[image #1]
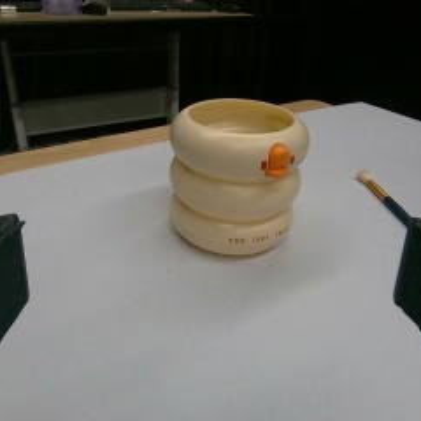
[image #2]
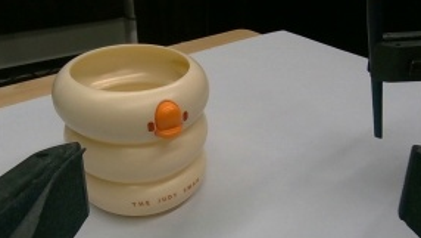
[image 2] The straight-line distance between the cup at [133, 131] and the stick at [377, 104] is 163 millimetres.
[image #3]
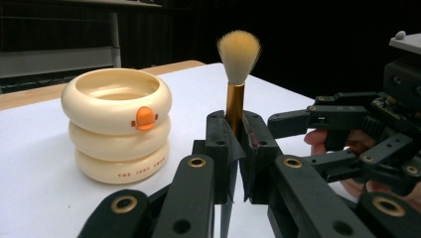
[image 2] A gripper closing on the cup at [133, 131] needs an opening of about 95 millimetres.
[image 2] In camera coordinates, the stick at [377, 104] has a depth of 216 millimetres.
